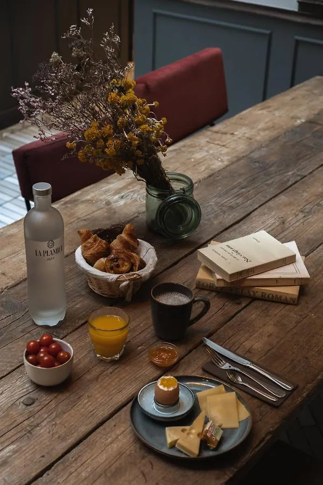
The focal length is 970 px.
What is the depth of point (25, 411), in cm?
168.8
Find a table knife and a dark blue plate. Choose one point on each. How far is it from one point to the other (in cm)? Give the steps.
Table knife: pixel (248, 364), depth: about 180.3 cm
Dark blue plate: pixel (158, 431), depth: about 165.5 cm
Offset across the image: about 19.3 cm
Depth offset = 180.3 - 165.5 = 14.8 cm
Distance = sqrt(offset across the image^2 + depth offset^2) = sqrt(19.3^2 + 14.8^2) = 24.3 cm
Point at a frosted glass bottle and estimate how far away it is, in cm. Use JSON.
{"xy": [45, 258], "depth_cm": 182.6}
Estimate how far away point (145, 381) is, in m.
1.77
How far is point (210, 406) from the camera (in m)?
1.69
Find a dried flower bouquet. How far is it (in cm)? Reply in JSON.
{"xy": [96, 109], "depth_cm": 205.0}
